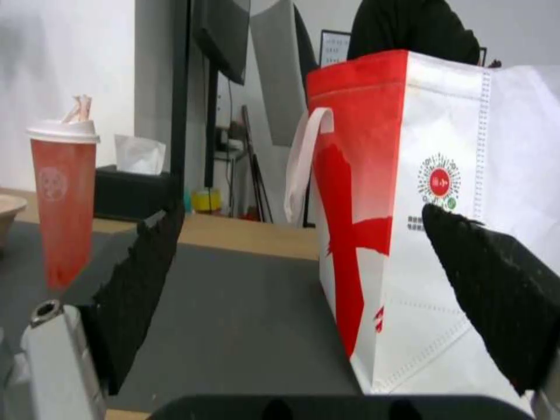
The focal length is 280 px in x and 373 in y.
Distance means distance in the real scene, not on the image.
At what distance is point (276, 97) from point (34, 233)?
1571 mm

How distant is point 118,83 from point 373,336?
34.83 inches

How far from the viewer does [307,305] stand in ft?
1.594

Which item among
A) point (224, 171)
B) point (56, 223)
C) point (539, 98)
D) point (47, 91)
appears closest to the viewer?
point (539, 98)

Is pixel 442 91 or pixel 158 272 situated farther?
pixel 442 91

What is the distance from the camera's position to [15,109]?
2.780 feet

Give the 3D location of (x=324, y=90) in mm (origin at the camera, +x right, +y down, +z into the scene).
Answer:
(54, -110, 351)

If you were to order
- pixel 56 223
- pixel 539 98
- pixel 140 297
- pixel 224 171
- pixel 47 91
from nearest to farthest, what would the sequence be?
1. pixel 140 297
2. pixel 539 98
3. pixel 56 223
4. pixel 47 91
5. pixel 224 171

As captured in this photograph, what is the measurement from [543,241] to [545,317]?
11.63 inches

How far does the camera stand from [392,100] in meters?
0.289

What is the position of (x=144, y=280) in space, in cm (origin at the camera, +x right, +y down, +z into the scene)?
(-4.3, 1.7, 8.9)

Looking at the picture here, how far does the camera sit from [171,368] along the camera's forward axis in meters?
0.326

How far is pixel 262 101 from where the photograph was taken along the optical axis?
296.5 centimetres

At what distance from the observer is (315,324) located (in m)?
0.442

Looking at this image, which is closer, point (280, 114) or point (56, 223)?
point (56, 223)

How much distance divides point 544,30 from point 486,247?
12.029ft

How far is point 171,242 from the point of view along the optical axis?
0.358 feet

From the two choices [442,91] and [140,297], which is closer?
[140,297]

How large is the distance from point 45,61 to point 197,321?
842 mm

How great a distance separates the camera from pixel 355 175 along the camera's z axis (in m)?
0.315

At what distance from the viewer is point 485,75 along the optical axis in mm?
288

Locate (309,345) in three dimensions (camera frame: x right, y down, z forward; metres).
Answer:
(0.040, 0.144, 0.395)

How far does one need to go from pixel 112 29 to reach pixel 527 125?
3.195 ft
